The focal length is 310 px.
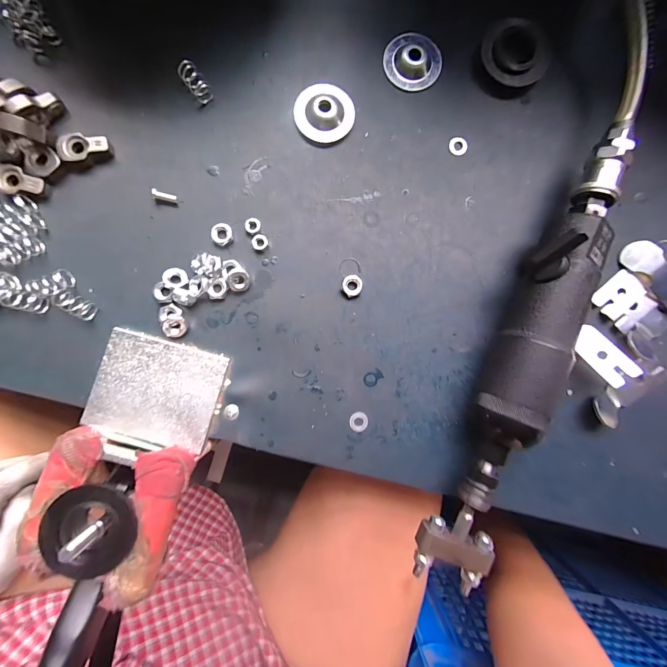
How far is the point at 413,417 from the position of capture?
207mm

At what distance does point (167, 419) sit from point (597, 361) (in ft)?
0.897

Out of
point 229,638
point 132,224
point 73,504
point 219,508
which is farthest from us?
point 219,508

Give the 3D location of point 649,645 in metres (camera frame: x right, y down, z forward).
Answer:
(0.394, 0.389, 0.393)

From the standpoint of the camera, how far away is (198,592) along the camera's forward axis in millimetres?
291

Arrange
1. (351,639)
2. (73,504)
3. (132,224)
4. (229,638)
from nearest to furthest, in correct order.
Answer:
1. (73,504)
2. (132,224)
3. (351,639)
4. (229,638)

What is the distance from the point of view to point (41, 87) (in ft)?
0.645

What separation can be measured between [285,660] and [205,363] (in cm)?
29.2

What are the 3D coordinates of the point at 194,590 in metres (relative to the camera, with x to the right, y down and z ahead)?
(-0.128, 0.237, 0.290)

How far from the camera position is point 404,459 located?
208 mm

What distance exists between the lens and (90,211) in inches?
8.02

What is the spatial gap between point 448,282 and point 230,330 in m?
0.148

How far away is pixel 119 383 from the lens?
0.637 feet

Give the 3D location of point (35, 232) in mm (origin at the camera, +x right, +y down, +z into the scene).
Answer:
(-187, -63, 197)

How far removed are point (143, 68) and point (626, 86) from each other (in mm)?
304

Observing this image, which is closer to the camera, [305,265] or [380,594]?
[305,265]

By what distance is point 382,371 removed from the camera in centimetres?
20.7

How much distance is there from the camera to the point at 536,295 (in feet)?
0.589

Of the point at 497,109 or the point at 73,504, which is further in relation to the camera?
the point at 497,109

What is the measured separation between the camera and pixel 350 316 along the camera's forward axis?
0.208 m

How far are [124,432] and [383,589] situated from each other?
0.766ft

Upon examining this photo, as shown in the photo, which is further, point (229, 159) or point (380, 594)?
point (380, 594)

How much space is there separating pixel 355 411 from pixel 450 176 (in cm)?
17.1
